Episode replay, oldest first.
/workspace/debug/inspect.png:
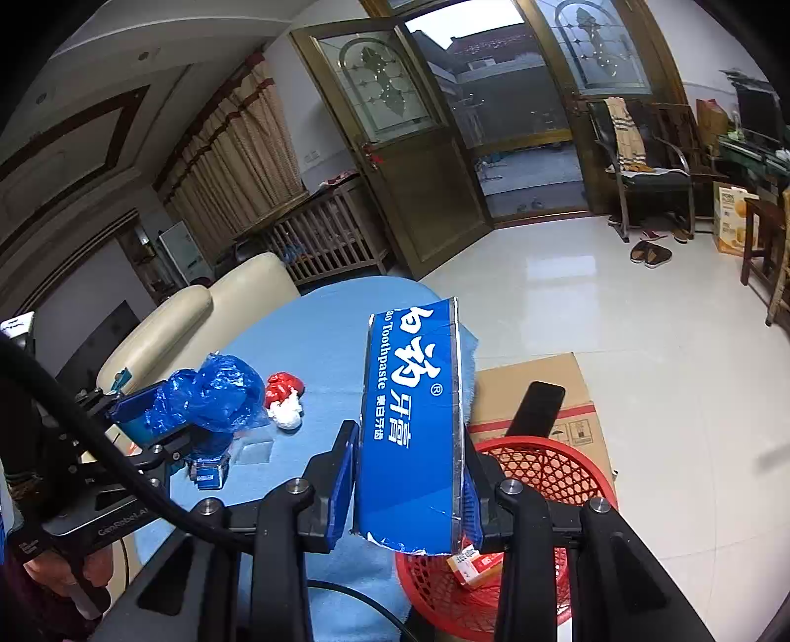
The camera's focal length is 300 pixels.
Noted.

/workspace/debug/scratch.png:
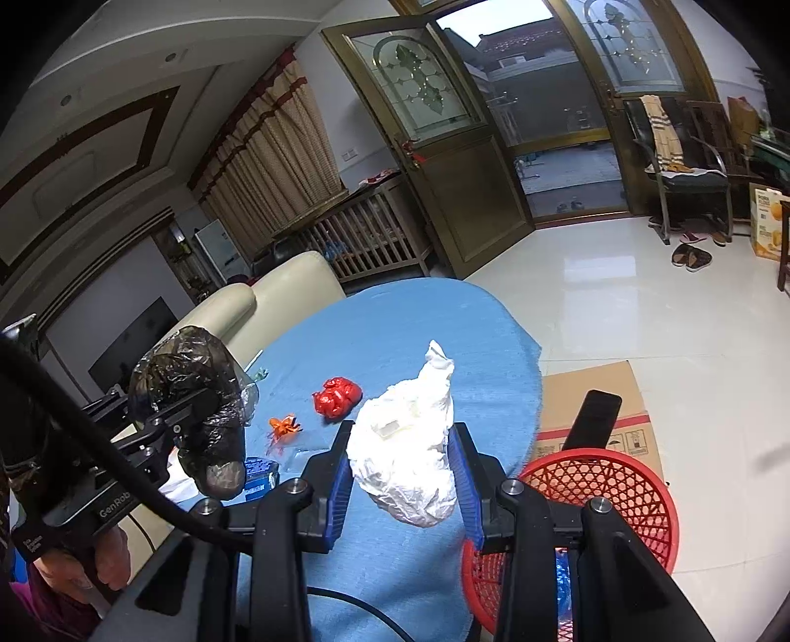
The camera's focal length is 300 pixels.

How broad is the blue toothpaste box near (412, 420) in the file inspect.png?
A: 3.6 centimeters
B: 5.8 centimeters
A
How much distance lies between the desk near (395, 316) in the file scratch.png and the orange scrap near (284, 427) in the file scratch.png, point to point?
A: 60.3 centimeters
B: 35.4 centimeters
B
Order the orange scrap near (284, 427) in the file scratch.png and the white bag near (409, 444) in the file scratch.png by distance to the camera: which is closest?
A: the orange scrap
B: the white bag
B
